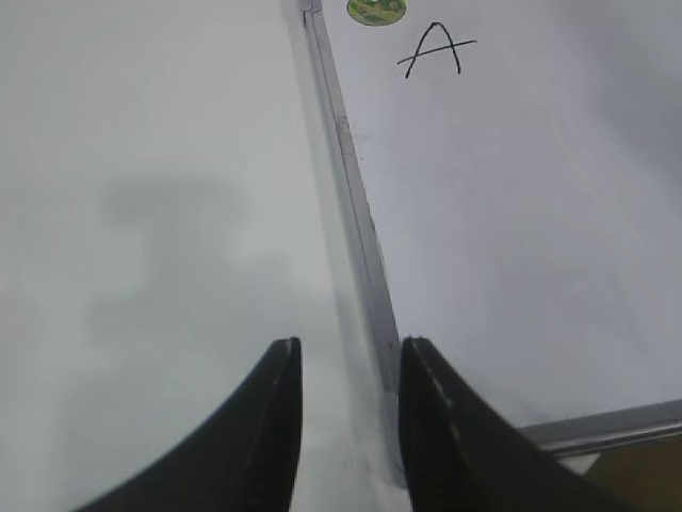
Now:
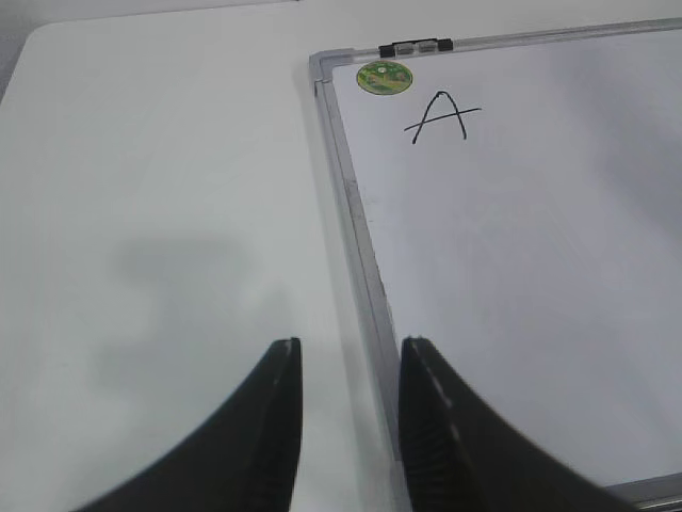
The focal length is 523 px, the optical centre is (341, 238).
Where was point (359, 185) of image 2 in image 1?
[350, 121]
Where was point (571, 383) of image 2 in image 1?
[554, 315]
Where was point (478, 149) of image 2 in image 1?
[472, 84]
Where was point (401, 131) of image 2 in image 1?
[393, 65]
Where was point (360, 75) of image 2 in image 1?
[351, 4]
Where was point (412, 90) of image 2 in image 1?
[406, 20]
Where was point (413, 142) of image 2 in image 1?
[406, 76]
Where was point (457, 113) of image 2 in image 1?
[452, 46]
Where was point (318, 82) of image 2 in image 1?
[307, 12]
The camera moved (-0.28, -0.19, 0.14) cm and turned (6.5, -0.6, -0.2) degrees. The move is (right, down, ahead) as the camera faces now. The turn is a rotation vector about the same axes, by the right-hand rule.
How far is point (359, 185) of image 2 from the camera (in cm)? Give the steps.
In image 1: (350, 121)
Lens distortion: small
Corrected for the turn = (350, 121) rotated by (-6.5, 0.6, 0.2) degrees = (356, 182)
Shift in x = 356 - 359 = -3 px, too small to triangulate
Depth by eye: about 42.6 cm
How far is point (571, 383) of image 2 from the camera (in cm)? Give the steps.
In image 1: (554, 315)
Lens distortion: small
Corrected for the turn = (554, 315) rotated by (-6.5, 0.6, 0.2) degrees = (565, 378)
Shift in x = 565 - 571 = -6 px, too small to triangulate
Depth by eye: about 32.2 cm
